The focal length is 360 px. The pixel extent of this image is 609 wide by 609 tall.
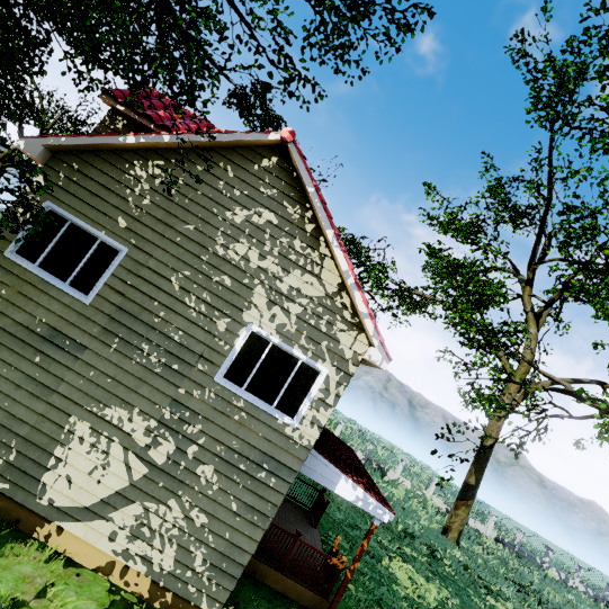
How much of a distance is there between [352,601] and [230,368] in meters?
8.50

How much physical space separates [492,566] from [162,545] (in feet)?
81.5

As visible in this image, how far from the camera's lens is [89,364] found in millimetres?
7601

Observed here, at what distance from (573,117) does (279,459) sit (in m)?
13.8

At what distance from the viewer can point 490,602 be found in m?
17.0

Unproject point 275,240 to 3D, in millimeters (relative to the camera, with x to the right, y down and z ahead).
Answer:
(-642, -1445, 8074)

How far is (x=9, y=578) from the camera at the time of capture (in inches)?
246

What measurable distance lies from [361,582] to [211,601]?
23.7ft

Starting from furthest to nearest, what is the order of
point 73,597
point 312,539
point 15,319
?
point 312,539, point 15,319, point 73,597

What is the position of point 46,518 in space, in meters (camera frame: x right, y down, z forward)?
(-4.89, 4.07, 7.27)

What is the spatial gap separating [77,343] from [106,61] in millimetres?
6209

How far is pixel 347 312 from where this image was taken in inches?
315

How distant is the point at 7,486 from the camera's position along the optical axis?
23.9 feet

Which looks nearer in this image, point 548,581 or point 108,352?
point 108,352

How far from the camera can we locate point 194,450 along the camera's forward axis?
24.7 feet

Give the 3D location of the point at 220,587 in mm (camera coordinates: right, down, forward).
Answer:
(-1629, 5501, 7285)

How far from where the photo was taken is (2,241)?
306 inches

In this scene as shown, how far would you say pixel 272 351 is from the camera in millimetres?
7870

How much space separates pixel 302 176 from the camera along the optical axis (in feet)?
26.2

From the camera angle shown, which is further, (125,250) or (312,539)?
(312,539)

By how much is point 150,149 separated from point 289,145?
311 centimetres

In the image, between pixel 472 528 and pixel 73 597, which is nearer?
pixel 73 597

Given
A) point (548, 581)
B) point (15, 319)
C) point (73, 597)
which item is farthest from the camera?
point (548, 581)
